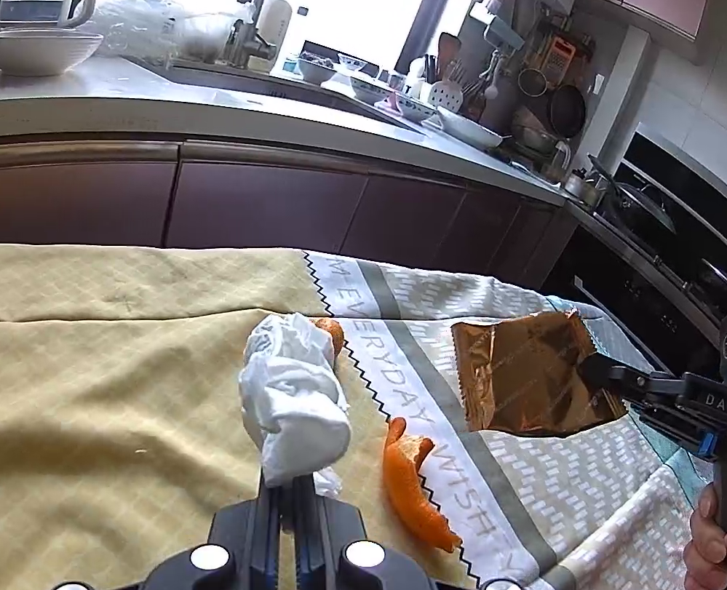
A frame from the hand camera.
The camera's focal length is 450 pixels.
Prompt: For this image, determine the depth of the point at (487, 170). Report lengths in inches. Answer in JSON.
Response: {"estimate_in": 38.7}

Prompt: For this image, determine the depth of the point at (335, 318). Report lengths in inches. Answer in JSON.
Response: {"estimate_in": 13.6}

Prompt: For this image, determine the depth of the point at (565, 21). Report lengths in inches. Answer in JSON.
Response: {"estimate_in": 64.6}

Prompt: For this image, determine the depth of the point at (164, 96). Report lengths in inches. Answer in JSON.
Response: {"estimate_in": 17.5}

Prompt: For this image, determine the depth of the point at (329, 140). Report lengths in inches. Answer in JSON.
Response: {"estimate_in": 24.8}

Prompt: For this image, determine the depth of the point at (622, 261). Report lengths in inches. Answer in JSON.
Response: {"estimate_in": 53.7}

